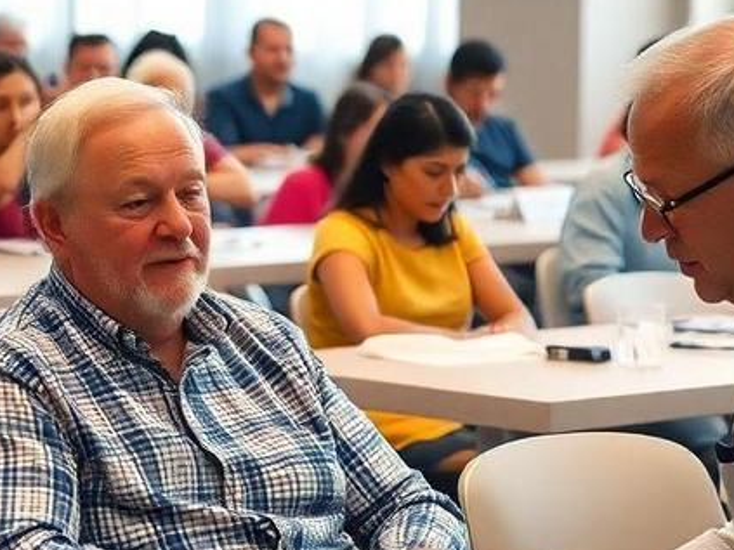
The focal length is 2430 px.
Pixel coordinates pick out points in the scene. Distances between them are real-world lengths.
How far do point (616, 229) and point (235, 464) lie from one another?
317 centimetres

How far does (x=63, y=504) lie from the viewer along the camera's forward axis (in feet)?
8.91

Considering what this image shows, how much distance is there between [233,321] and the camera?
119 inches

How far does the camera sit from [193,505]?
2.82 metres

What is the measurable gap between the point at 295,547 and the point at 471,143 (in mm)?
2251

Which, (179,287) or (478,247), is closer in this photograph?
(179,287)

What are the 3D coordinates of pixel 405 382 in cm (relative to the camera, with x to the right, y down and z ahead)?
(7, 19, 426)

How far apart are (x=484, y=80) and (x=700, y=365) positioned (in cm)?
447

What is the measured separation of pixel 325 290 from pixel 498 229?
2295 millimetres

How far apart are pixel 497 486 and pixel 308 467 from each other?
25cm

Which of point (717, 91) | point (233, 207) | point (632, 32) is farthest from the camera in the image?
point (632, 32)

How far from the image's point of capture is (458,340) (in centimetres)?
474

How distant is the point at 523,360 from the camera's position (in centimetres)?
461

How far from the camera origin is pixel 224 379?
297cm

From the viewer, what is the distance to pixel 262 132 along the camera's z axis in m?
11.3

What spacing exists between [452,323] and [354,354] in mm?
687

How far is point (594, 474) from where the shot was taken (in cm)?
315

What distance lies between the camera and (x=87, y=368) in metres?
2.84

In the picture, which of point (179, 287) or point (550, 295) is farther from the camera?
point (550, 295)

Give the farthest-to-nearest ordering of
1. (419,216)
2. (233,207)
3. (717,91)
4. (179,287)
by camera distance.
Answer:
(233,207) > (419,216) > (179,287) > (717,91)

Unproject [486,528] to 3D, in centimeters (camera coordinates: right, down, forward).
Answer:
(15, 31, 302)

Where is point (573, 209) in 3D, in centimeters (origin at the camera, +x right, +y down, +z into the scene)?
(50, -16, 596)

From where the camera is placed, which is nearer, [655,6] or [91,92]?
[91,92]
